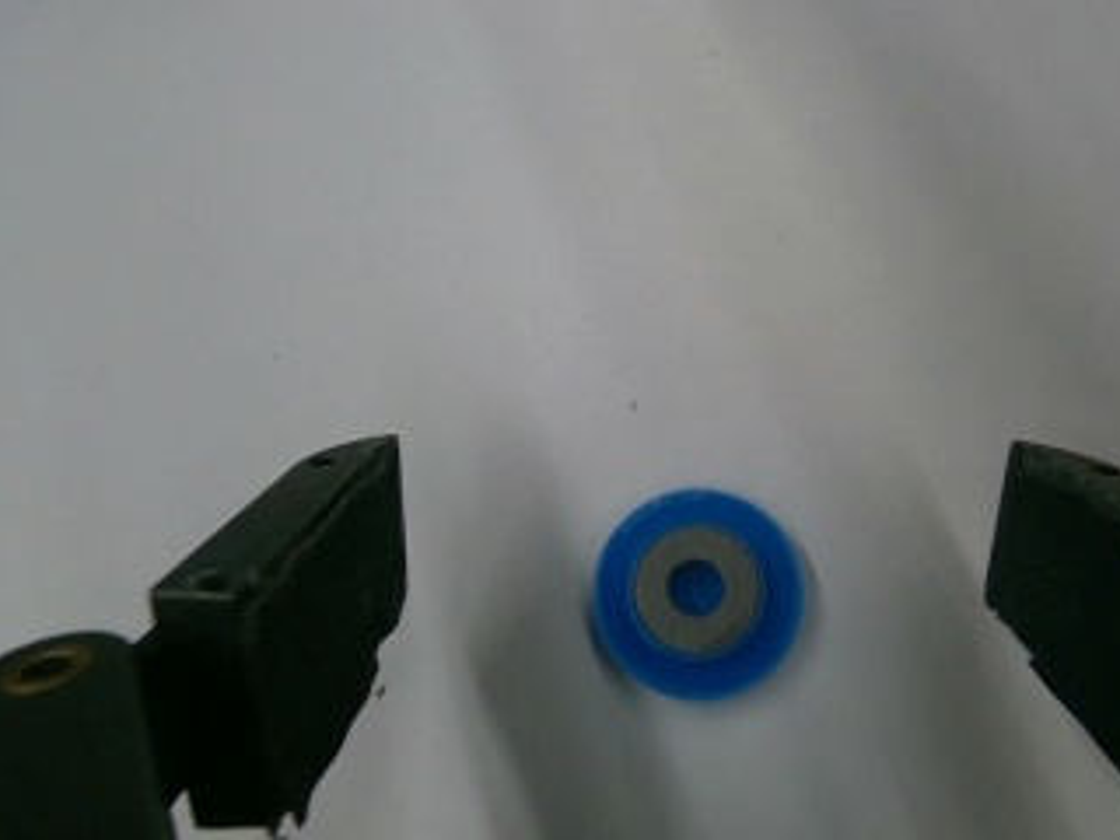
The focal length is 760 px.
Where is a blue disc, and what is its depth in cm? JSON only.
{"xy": [712, 670], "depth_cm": 10.8}
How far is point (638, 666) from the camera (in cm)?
10.9
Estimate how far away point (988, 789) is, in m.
0.102
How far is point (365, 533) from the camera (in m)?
0.082
